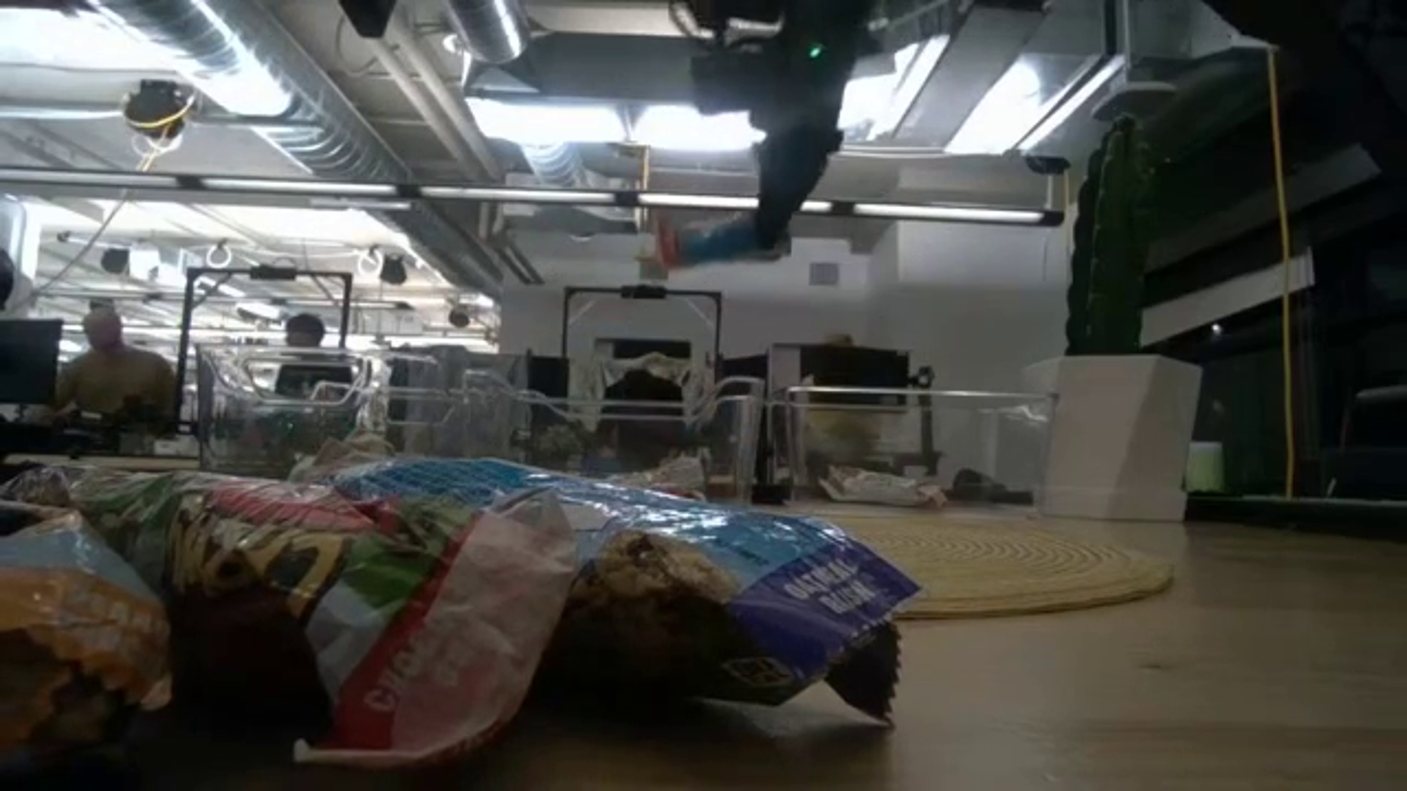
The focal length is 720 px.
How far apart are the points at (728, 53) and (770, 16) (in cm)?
8.1
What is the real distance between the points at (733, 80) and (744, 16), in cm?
7.5
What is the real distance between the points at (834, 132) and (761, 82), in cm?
5.4
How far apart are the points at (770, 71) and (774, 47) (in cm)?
1.8
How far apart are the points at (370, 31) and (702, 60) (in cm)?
22.7
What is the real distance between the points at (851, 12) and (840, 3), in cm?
1.0
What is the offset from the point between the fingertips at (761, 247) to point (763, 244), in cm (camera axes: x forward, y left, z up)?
-0.8, -0.1, 0.0
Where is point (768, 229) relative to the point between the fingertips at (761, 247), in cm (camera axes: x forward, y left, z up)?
-1.4, -0.4, 1.0
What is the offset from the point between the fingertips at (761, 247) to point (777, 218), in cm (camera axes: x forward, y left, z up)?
-1.8, -1.0, 1.7
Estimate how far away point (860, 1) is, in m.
0.487
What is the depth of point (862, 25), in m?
0.498
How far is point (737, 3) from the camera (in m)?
0.516
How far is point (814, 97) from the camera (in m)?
0.434
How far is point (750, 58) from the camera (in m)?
0.497
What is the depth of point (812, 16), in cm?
48.7
